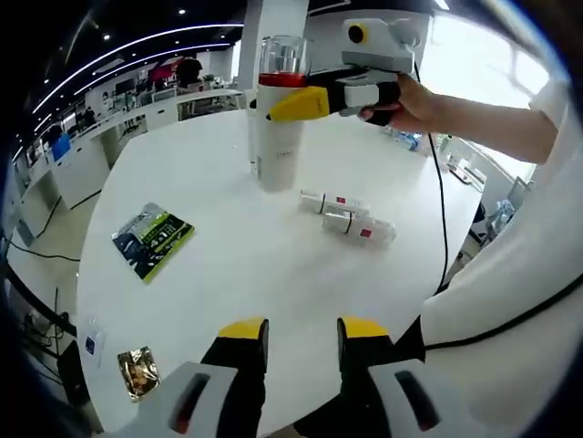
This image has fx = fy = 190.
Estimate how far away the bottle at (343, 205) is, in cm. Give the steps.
Real span: about 11.8 cm
Edges: (300, 200), (368, 208)
Span in pixels = sqrt((368 - 300)^2 + (208 - 200)^2) = 68 px
Distance from the camera = focal length * real span / span in pixels = 190 * 11.8 / 68 = 33.0 cm
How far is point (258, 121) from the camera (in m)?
0.146
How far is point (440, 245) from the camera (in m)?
0.317
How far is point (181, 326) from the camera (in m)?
0.170
